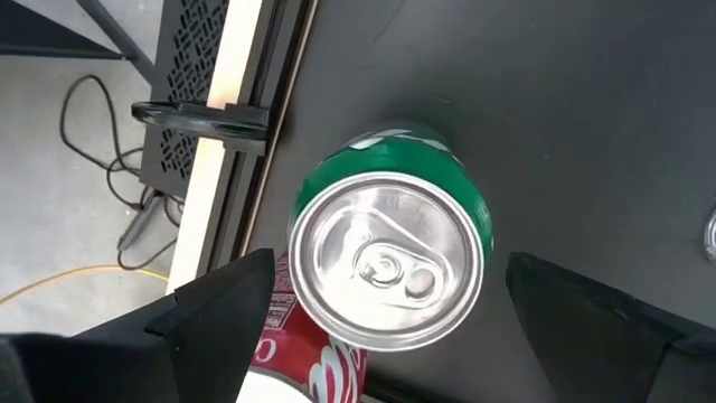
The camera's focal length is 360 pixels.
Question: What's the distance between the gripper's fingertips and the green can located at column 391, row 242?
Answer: 0.6 in

